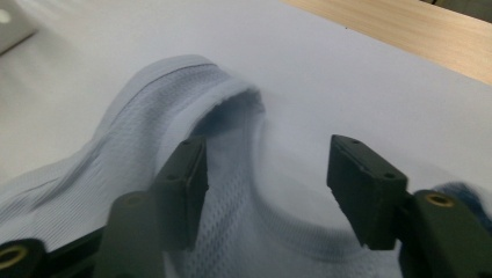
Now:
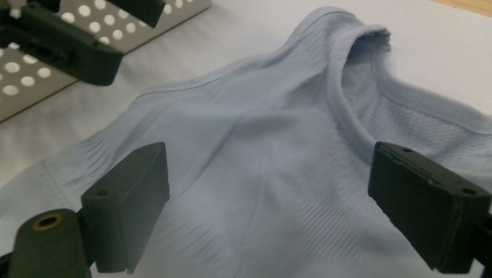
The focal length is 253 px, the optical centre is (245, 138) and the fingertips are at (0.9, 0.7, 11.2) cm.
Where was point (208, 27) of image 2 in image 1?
[27, 70]
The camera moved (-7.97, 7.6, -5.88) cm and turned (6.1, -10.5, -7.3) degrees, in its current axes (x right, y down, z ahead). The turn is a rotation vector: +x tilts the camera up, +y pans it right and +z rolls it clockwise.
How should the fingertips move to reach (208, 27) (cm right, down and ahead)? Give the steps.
In image 1: (27, 70)
Lens distortion: small
Without the rotation = (27, 70) rotated by (-6.1, 10.5, 7.3) degrees = (108, 84)
Shift in x = 108 - 208 = -100 px
Pixels from centre = 108 - 245 = -137 px
Depth = (focal length * move right - pixels from centre * move ahead) / shift = (253 * (-7.97) - (-137) * (-5.88)) / (-100) = (-2016.41 - 805.56) / (-100) = -2821.97 / (-100) = 28.2 cm
Right of the camera: about -4.2 cm
Down from the camera: about -12.6 cm
From the fingertips = (right, down, depth) - fingertips = (-4.2, -12.6, 28.2) - (0.9, 0.7, 11.2) = (-5.1, -13.3, 17.0) cm
Is that point where the fingertips would close? no
